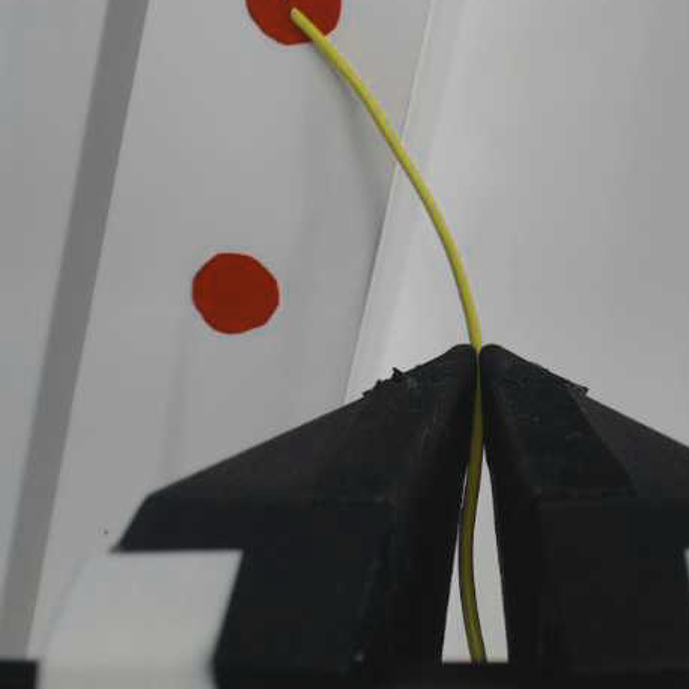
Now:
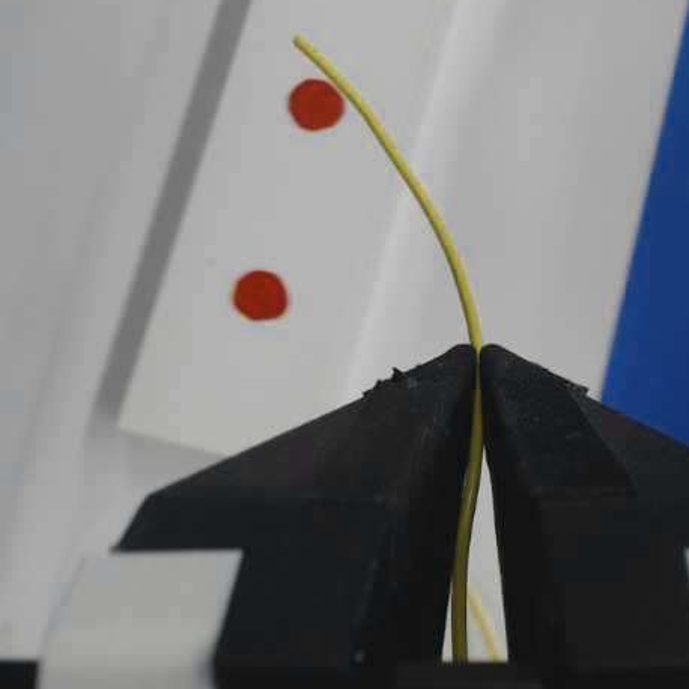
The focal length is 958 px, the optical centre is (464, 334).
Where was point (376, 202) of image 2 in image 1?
hidden
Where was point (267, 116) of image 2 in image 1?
[166, 313]
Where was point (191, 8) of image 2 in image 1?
[52, 111]
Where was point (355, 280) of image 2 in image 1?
hidden
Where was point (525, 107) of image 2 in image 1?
[563, 226]
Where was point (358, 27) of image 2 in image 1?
[296, 159]
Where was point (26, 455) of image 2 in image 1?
out of view
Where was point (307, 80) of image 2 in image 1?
[223, 253]
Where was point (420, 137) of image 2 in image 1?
[407, 286]
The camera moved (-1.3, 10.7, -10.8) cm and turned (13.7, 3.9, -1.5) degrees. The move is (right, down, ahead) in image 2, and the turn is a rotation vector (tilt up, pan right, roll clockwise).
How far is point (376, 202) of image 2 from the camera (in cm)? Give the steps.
Same point in image 1: hidden, so can't triangulate
Depth by eye ~ 29.8 cm
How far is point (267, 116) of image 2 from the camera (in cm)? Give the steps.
Same point in image 1: (166, 313)
Lens distortion: small
Without the rotation = (166, 313) rotated by (-13.7, -3.9, 1.5) degrees = (82, 539)
Disparity in y = 539 - 116 = 423 px
Pixels from centre = 539 - 334 = 205 px
Depth = (focal length * move down - pixels from centre * move ahead) / disparity = (958 * 10.7 - 205 * (-10.8)) / 423 = (10250.6 - (-2214)) / 423 = 12464.6 / 423 = 29.5 cm
